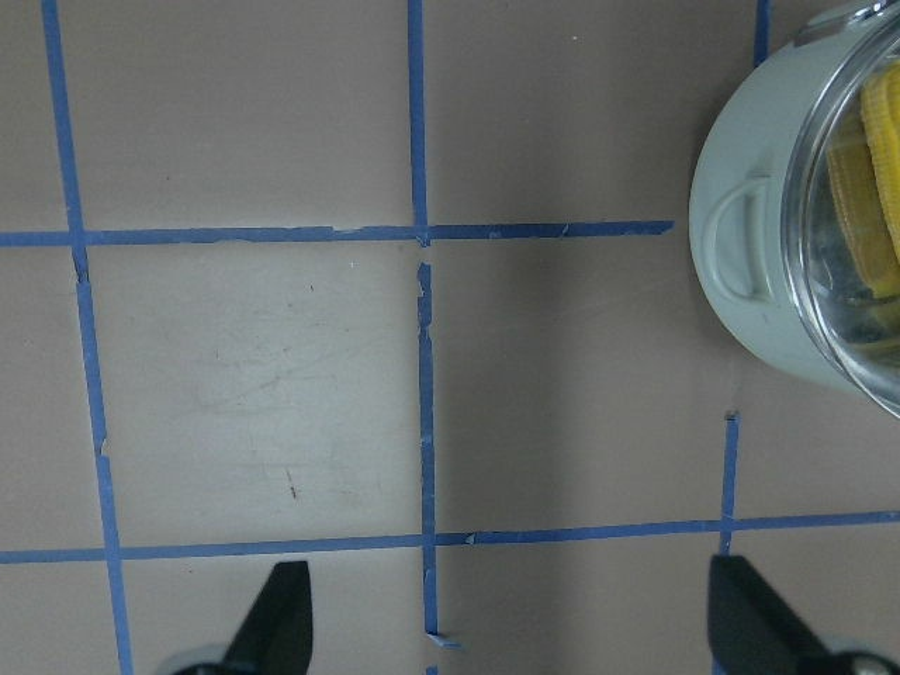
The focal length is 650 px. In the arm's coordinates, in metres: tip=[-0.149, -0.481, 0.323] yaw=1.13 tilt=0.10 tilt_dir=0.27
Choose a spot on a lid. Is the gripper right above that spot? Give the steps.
Lid: at (841, 186)
Where the gripper would land: (442, 339)
Gap right in the picture ~ 0.274 m
Gap up in the picture ~ 0.108 m
Picture right, in the arm's axes = (cos(yaw), sin(yaw)) = (cos(1.13), sin(1.13)) = (0.427, 0.904)
Picture up, in the arm's axes = (-sin(yaw), cos(yaw)) = (-0.904, 0.427)
Move = gap right * picture right + gap up * picture up = 0.274 * (0.427, 0.904) + 0.108 * (-0.904, 0.427) = (0.019, 0.294) m
Goal = tip + move = (-0.149, -0.481) + (0.019, 0.294) = (-0.130, -0.187) m
Length of the move = sqrt(0.019**2 + 0.294**2) = 0.295 m
Lined up (within 0.02 m)? 0.295 >= 0.02, so no
